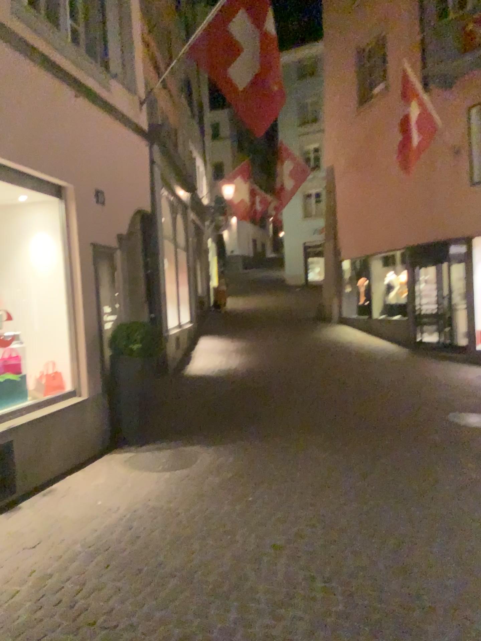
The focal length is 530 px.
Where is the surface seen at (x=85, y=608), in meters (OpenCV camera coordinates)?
(-0.77, 1.47, 2.64)

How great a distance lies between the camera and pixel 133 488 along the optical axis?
4.17 m

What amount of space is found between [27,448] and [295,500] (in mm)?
2196

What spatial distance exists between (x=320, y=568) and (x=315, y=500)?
0.94 metres

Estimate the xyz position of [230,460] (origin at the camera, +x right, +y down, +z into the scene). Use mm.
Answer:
(-81, 1333, 4805)

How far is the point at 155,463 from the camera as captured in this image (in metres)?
4.72

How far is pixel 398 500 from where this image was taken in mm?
4145

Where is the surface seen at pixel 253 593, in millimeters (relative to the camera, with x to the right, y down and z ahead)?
(73, 1501, 2846)

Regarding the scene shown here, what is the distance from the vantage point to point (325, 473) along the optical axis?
15.1ft

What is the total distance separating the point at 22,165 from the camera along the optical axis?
4398mm

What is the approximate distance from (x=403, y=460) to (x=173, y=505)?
91.0 inches

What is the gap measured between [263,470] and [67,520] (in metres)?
1.70

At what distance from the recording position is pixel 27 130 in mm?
4453

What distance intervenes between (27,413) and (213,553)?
82.6 inches

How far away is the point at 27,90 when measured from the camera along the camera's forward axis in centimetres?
444

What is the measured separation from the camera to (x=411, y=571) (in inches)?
124

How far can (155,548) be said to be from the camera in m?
3.27
